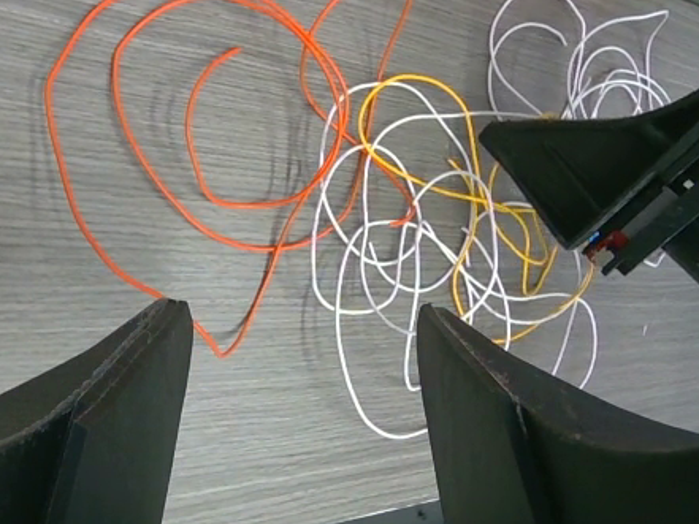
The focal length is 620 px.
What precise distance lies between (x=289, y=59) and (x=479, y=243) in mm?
156

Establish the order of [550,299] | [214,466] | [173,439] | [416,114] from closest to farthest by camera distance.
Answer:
[173,439] → [214,466] → [416,114] → [550,299]

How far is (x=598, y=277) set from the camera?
0.44 metres

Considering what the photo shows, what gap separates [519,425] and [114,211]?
0.673 ft

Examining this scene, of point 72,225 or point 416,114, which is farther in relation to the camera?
point 416,114

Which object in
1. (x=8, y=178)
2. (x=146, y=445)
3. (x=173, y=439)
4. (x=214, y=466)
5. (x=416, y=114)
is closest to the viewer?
(x=146, y=445)

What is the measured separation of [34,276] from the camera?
0.23 metres

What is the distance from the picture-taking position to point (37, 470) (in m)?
0.06

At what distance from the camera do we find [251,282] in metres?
0.28

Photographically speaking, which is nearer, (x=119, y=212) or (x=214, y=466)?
(x=119, y=212)

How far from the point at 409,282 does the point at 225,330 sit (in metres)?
0.11

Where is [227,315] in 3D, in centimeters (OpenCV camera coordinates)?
(-5.5, 2.4, 27.8)

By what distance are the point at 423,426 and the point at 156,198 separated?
0.20 meters

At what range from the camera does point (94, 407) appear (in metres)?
0.08

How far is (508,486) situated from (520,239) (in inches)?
12.59

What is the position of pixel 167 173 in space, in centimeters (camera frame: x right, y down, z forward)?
(-7.6, -3.7, 25.5)

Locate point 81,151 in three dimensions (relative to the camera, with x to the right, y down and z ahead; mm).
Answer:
(-104, -43, 235)

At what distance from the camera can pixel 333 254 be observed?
30.8cm

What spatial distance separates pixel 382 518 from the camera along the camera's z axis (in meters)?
0.36

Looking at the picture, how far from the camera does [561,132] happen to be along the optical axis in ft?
0.99

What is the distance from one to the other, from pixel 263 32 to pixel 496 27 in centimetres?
15.4

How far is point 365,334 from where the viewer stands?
0.33 m

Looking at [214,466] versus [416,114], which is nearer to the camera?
[214,466]
